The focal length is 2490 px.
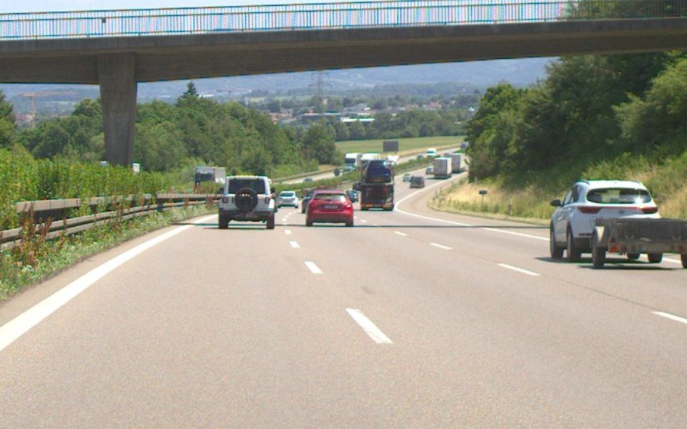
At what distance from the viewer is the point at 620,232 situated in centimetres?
4679

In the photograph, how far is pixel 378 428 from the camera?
15.0 meters

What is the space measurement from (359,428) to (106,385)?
10.7 feet

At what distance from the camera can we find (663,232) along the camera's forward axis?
44.6 metres

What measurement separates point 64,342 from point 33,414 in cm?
652

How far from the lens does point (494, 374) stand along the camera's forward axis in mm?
19181

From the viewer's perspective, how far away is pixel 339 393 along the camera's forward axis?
1737cm

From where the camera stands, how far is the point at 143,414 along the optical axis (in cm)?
1579

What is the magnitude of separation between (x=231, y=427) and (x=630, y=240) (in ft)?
102

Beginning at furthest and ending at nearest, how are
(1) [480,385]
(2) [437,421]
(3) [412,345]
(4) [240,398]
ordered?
(3) [412,345], (1) [480,385], (4) [240,398], (2) [437,421]

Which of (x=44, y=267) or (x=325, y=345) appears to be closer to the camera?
(x=325, y=345)

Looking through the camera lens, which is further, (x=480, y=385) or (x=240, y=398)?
(x=480, y=385)

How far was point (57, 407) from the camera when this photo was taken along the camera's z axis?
1601cm

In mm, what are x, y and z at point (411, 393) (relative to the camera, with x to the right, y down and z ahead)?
(472, 1236, 17418)

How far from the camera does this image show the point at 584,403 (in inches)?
668

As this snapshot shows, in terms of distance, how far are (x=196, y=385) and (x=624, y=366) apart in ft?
13.2

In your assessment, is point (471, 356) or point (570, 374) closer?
point (570, 374)

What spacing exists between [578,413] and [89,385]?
3.67 m

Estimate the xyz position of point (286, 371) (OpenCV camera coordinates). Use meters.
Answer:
(-0.44, 1.20, 19.16)

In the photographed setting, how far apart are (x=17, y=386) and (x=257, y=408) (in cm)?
221

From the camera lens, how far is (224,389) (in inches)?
693

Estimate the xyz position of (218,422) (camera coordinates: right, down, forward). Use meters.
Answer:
(-0.76, 1.26, 15.21)

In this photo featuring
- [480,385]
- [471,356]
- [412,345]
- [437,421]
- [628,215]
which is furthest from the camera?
[628,215]
